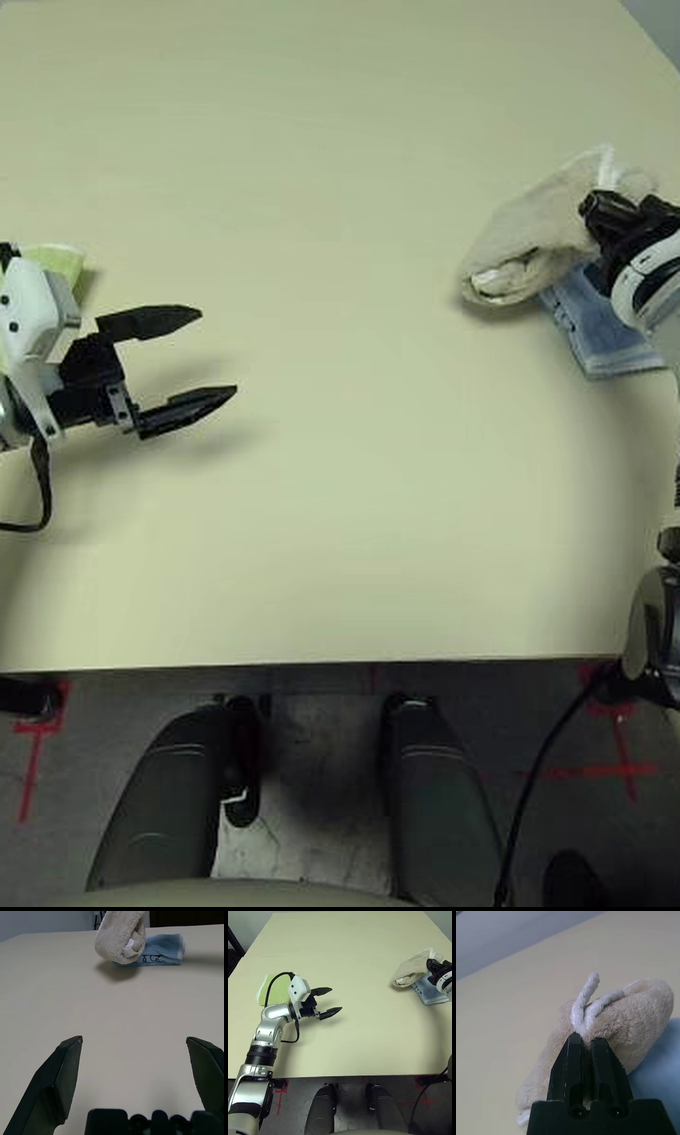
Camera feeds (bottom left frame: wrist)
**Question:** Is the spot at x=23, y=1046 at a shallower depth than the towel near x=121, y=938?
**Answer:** Yes

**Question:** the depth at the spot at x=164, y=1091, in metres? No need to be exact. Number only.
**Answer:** 0.19

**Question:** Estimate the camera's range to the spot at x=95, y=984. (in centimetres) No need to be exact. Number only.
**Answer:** 42

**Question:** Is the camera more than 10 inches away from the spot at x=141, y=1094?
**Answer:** No

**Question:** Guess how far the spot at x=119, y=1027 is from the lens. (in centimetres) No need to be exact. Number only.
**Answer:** 28

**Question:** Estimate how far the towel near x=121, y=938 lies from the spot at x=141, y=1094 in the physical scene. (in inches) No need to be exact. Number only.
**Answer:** 12

